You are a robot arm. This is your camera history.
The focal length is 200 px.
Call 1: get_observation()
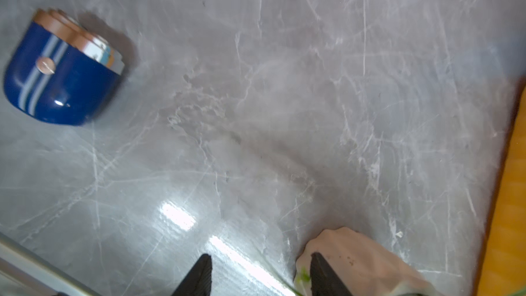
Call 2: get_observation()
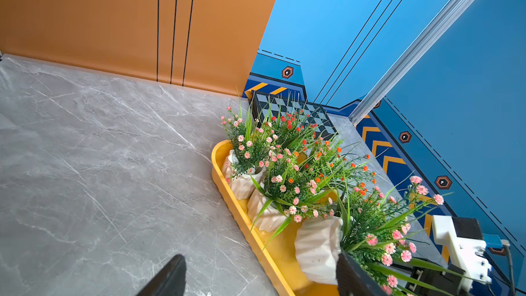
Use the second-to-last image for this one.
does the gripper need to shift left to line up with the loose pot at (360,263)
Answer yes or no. no
